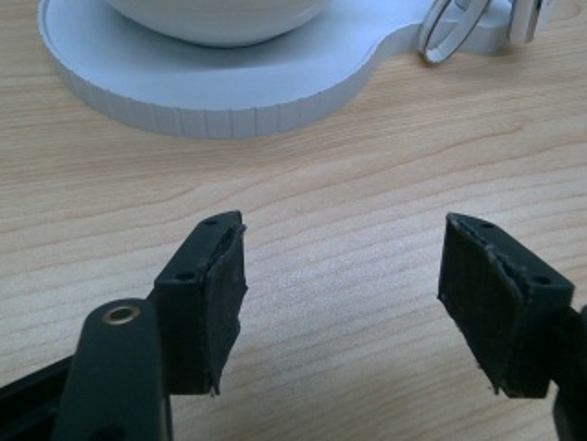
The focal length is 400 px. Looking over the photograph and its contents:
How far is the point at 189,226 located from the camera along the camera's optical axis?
146 mm

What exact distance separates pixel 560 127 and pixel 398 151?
89 millimetres

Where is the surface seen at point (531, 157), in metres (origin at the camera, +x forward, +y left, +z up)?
(0.179, -0.109, 0.029)

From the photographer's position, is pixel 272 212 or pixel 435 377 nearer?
pixel 435 377

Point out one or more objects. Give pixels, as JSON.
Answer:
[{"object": "bowl", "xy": [219, 15]}, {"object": "ring", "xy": [441, 35]}]

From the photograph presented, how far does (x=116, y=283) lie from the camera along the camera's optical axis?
13.1 centimetres

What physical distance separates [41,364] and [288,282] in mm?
77

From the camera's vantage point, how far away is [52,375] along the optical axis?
65 mm

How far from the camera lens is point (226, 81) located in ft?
0.565

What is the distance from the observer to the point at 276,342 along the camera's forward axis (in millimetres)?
124

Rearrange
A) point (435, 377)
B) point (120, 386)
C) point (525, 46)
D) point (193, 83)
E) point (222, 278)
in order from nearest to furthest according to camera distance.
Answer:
1. point (120, 386)
2. point (222, 278)
3. point (435, 377)
4. point (193, 83)
5. point (525, 46)

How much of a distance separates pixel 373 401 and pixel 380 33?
0.571 ft

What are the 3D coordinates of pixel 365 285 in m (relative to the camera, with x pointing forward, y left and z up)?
(0.137, -0.025, -0.023)

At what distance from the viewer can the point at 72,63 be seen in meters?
0.172

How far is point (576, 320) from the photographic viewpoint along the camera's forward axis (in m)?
0.065

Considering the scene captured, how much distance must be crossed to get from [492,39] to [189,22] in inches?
6.60

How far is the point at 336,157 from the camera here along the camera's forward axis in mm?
170

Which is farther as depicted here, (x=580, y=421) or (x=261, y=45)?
(x=261, y=45)
